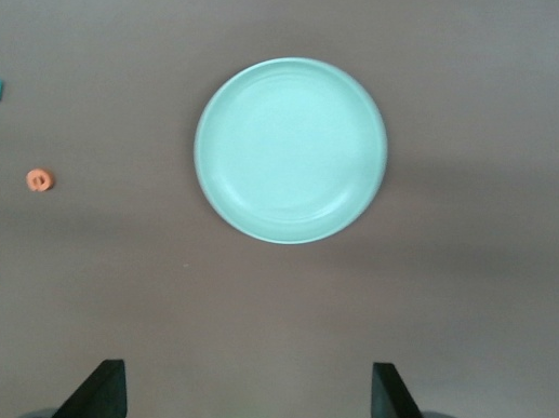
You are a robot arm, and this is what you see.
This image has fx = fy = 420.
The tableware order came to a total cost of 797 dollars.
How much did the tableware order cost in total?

The tableware order cost 797 dollars.

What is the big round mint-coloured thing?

A plate

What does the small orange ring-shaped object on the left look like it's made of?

Possibly plastic, but it's hard to tell

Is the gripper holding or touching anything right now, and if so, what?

Nothing, its jaws are empty

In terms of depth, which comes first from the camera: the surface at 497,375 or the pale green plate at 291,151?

pale green plate at 291,151

